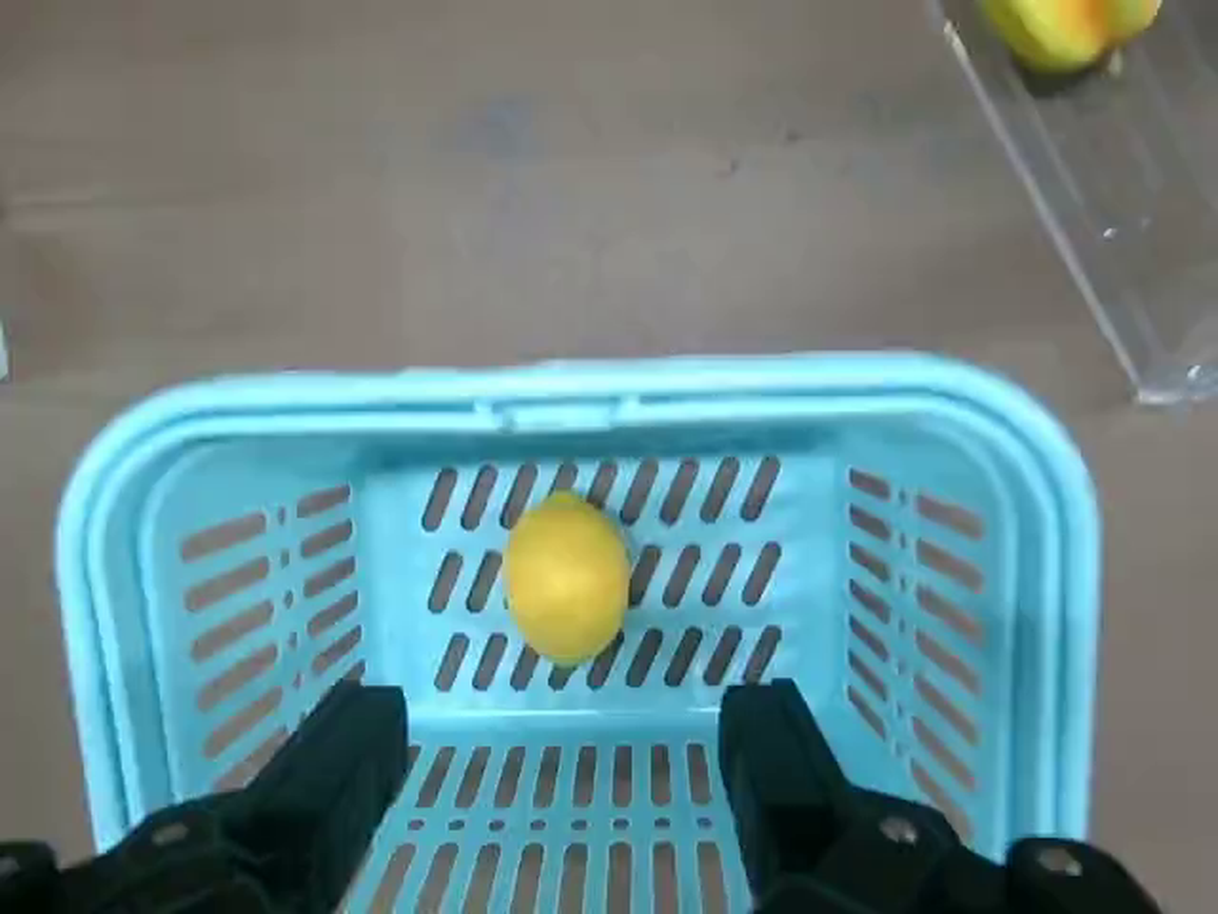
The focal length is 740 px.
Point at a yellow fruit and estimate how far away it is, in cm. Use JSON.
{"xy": [564, 556], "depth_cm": 35.2}
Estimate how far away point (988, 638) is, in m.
0.251
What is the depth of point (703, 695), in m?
0.414
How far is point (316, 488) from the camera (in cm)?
35.3
